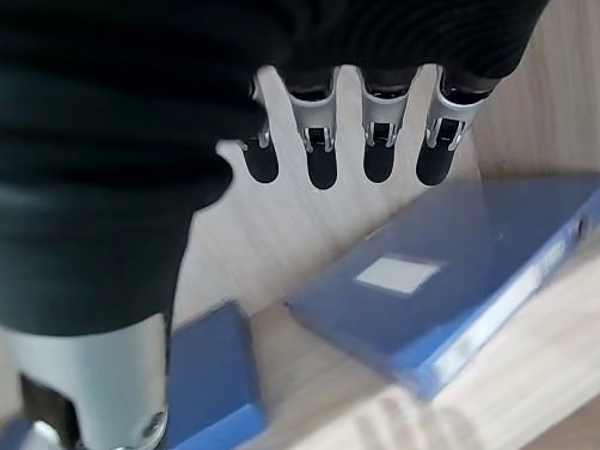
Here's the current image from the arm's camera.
Q: 200 mm: is point column 568, row 30 farther than that from the camera? Yes or no?
A: Yes.
Q: Does point column 97, row 338 lie beyond 90 mm of the camera? Yes or no?
A: No.
Q: Camera distance of point column 32, row 308, in millimeters? No need to be exact.
A: 58 mm.
Q: Estimate the camera's range to point column 263, row 277. [millimeters] No need to be exact.
A: 515 mm.
Q: What is the range offset of point column 184, row 312 behind point column 301, row 78, in millimeters? No need to be exact.
A: 377 mm.
Q: What's the as-the-crow-flies distance from point column 193, row 247 to point column 97, row 338, in millimeters? No need to be exact.
A: 430 mm.
Q: Depth of point column 193, row 247 from the viewer, in millimeters? No need to be exact.
A: 480 mm.
